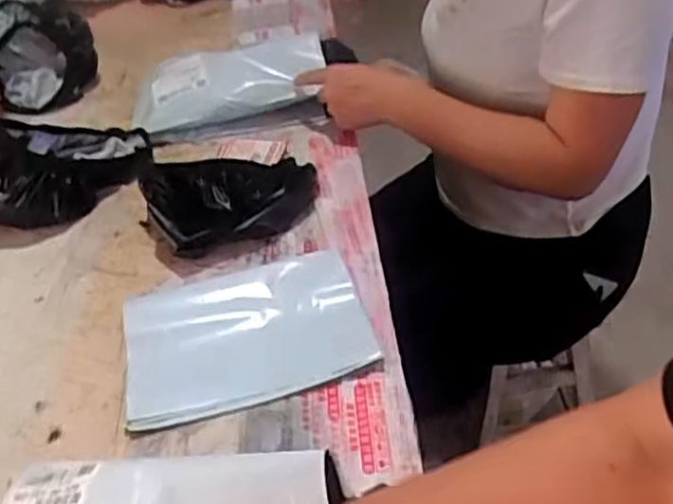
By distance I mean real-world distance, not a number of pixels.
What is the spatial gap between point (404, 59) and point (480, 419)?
78.4 cm

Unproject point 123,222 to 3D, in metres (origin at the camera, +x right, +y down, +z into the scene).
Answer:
(-0.229, -0.032, 0.765)

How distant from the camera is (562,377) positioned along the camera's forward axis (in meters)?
1.144

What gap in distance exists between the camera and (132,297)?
2.103 ft

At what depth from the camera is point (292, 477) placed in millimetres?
358

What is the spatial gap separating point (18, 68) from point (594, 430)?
0.941 m

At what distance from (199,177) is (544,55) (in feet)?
1.222

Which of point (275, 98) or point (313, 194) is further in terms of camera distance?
point (275, 98)

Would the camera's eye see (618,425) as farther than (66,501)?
No

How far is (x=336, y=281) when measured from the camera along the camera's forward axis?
62.9 centimetres

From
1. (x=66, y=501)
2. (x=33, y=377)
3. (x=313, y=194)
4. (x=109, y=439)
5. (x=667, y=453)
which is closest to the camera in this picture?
(x=667, y=453)

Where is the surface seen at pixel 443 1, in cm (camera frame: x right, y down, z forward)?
(12.1, -28.5, 80.7)

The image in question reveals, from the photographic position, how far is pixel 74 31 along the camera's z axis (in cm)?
103.9

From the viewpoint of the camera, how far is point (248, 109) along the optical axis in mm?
891

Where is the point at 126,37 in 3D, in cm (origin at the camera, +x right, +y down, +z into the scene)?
(-32.1, -32.8, 108.5)

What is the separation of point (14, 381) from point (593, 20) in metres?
0.628

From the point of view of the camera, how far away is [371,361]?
1.829 ft

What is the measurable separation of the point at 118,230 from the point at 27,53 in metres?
0.413

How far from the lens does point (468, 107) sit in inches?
28.23

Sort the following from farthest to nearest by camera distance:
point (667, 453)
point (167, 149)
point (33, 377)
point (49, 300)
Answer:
point (167, 149) → point (49, 300) → point (33, 377) → point (667, 453)

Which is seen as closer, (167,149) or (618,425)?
(618,425)

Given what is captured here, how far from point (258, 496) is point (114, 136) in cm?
59.9

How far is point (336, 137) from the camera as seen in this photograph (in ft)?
2.820
